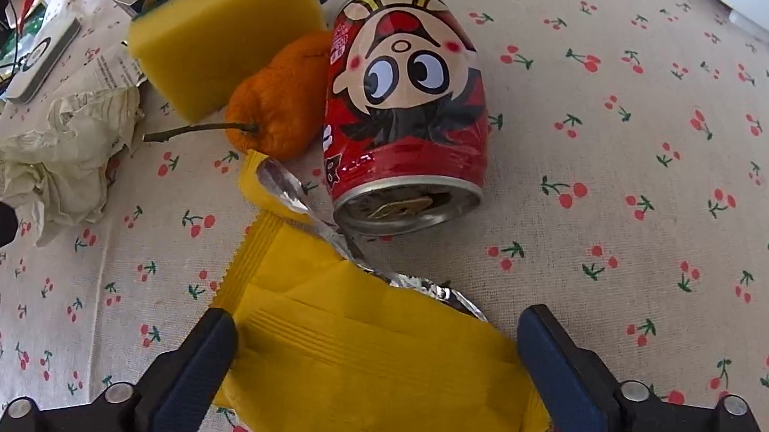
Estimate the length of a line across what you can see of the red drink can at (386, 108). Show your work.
True size ≈ 5.2 cm
Endpoints: (326, 106), (487, 113)
Size in the image = √((487 - 326)² + (113 - 106)²) = 161 px
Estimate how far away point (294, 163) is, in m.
0.161
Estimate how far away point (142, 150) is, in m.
0.180
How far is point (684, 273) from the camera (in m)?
0.109
